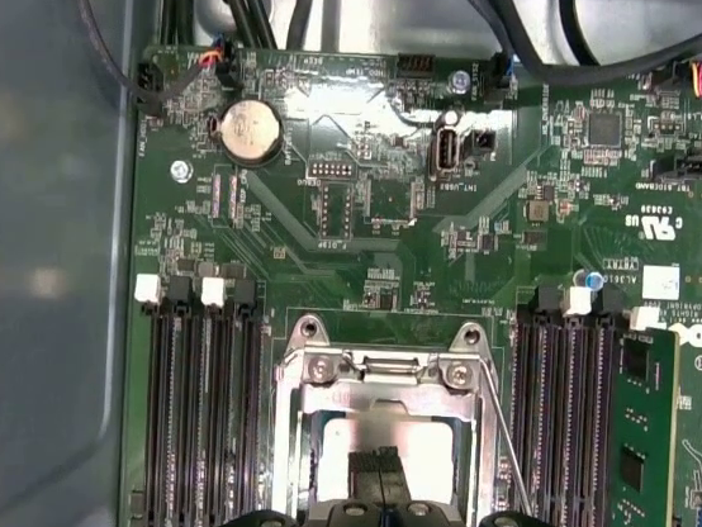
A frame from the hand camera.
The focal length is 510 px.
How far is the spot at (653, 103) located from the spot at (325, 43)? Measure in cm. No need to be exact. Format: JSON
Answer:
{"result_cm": 12}
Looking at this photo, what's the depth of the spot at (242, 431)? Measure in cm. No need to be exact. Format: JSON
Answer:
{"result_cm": 17}
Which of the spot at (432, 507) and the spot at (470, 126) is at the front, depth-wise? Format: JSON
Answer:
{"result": "spot at (432, 507)"}
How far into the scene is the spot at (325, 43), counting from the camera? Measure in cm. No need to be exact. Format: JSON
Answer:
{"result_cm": 19}
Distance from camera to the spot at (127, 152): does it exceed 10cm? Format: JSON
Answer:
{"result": true}
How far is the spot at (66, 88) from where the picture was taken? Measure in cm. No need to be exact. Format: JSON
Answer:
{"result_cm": 13}
